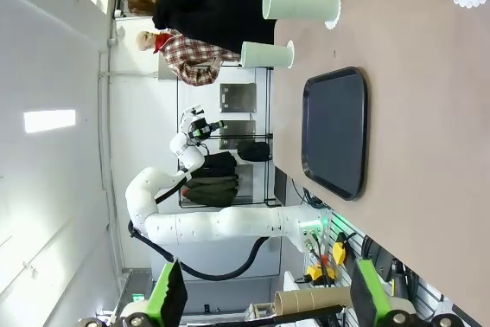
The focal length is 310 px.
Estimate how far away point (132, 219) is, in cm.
106.8
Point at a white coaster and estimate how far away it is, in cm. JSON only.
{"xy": [467, 1], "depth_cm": 26.7}
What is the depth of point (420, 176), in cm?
40.2
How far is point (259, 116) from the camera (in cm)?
446.8
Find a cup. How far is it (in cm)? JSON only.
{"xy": [257, 54], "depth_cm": 92.5}
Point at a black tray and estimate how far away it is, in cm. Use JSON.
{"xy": [336, 95], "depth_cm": 65.7}
